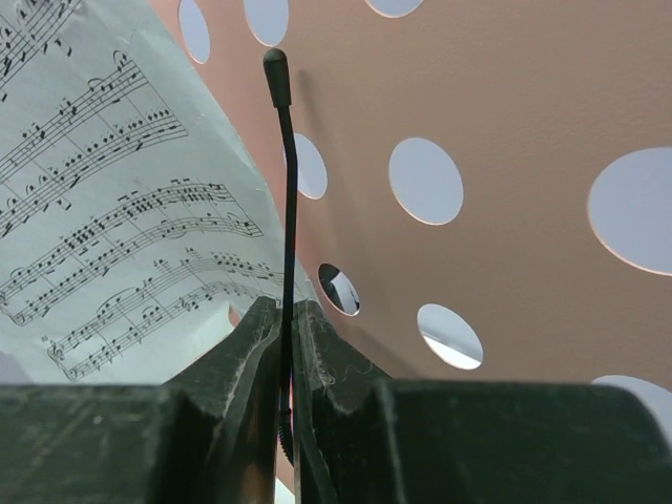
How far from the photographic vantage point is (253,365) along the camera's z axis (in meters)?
0.086

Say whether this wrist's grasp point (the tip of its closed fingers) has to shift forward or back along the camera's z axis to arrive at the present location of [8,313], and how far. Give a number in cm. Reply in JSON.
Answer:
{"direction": "forward", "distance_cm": 6.2}

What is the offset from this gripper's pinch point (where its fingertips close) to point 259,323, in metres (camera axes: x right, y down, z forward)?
(-0.003, 0.000, -0.034)

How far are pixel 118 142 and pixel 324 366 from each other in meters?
0.127

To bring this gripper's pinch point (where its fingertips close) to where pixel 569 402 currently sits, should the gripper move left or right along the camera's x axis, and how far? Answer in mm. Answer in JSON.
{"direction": "right", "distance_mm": 34}

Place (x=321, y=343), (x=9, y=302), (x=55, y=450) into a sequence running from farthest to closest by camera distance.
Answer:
(x=9, y=302) > (x=321, y=343) > (x=55, y=450)

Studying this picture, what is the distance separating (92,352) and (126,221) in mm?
84

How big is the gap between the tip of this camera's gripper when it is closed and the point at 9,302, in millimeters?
154

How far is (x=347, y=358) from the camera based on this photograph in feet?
0.304

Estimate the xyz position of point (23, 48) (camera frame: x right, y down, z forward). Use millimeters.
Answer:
(-105, -68, 143)

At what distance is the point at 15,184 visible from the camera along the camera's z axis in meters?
0.174

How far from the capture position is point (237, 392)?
7.3 centimetres

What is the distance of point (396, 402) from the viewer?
0.115 feet

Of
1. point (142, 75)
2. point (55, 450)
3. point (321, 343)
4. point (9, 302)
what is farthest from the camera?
point (9, 302)

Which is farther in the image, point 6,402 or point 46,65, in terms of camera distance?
point 46,65

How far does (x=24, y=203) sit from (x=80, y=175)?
3.0 centimetres

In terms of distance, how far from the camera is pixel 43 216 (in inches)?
7.22

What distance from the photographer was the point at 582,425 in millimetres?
34

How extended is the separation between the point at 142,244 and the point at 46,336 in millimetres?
81

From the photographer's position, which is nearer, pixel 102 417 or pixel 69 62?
pixel 102 417

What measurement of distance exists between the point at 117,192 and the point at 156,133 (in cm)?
3.8

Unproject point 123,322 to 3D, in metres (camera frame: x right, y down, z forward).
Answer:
(-0.107, 0.036, 0.221)

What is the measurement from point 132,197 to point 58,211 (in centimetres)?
3.4

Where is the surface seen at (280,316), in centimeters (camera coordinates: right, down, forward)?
(-1.5, 1.8, 12.3)

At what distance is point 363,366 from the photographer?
0.293 feet

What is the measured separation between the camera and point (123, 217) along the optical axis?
0.189 metres
